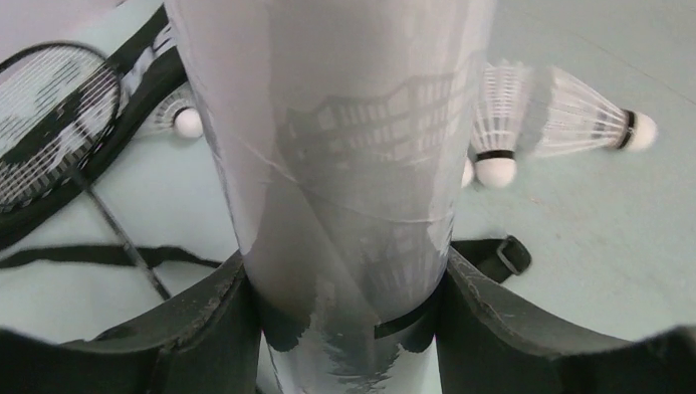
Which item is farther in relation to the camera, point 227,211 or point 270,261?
point 227,211

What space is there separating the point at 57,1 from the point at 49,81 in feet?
0.382

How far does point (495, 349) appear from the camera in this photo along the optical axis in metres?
0.076

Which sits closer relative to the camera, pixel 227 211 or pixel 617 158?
pixel 617 158

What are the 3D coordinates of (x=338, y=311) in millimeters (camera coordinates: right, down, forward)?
(-2, 26, 100)

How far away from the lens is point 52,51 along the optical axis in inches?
20.39

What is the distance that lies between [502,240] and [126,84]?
1.347 ft

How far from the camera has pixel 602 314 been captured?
9.84 inches

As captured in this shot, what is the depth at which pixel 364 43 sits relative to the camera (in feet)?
0.204

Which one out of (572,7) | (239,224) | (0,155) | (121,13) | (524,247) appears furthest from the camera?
(121,13)

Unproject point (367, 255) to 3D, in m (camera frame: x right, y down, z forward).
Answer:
(0.004, 0.012, 0.089)

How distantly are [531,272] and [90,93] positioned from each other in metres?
0.466

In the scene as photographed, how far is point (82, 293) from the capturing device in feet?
1.198

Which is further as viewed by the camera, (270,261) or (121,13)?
(121,13)

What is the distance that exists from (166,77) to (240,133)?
0.385 m

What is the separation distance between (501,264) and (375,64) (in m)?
0.234

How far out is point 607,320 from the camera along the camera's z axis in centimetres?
24.8

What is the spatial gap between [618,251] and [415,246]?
0.752ft

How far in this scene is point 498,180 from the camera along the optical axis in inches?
11.41

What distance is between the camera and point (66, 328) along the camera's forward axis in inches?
14.00

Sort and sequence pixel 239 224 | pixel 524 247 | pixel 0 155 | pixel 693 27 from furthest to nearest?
pixel 0 155 → pixel 693 27 → pixel 524 247 → pixel 239 224

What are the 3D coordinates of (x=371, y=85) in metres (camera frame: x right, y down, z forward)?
(0.004, -0.017, 0.067)

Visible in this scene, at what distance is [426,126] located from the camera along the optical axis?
7.4cm
